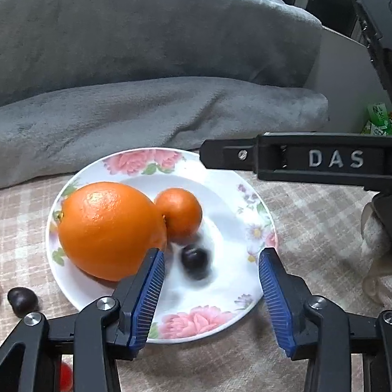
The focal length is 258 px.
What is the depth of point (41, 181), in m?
0.228
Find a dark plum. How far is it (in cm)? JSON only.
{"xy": [194, 259], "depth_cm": 18.1}
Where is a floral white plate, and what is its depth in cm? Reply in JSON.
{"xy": [250, 203], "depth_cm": 22.7}
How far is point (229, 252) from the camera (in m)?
0.204
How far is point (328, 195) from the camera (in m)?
0.310
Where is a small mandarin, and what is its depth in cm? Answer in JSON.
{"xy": [180, 214], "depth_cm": 18.7}
